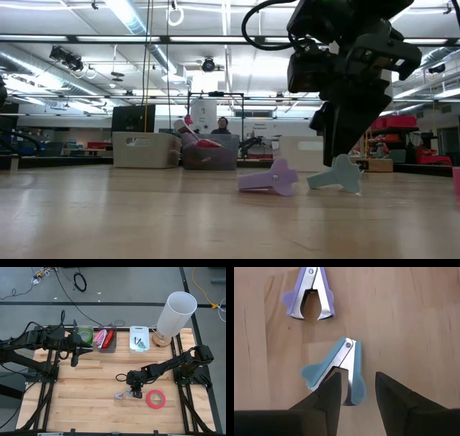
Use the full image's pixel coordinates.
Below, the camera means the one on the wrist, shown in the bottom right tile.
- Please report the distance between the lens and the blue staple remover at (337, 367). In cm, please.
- It's roughly 12.8 cm from the lens.
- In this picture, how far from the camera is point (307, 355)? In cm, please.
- About 15.2 cm from the camera.
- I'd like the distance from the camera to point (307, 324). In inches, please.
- Looks like 6.0 in.
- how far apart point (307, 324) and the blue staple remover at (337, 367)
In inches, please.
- My estimate is 2.3 in.
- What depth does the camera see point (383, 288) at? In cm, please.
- The camera is 13.2 cm from point (383, 288).
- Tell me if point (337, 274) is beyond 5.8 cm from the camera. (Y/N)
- Y
